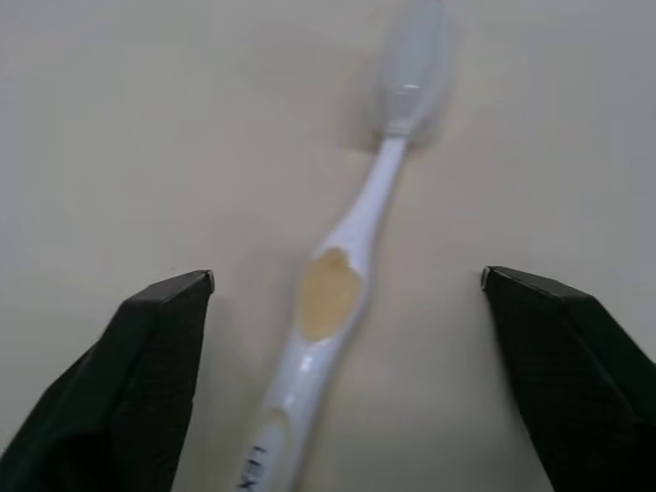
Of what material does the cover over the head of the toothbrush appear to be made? Translucent plastic
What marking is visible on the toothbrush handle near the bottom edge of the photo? The dark letters "LEX"
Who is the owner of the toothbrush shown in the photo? The photo cannot show this.
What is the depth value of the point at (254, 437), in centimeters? 8.6 centimeters
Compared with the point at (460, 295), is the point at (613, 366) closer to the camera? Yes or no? yes
